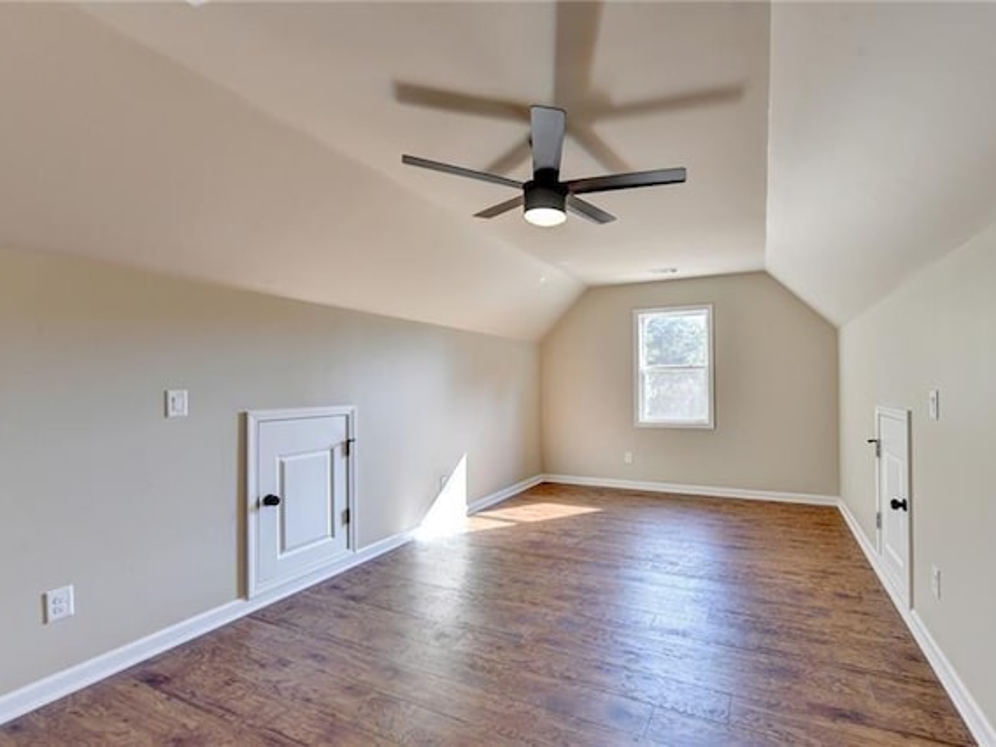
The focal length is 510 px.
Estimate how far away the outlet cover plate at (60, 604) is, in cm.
217.0
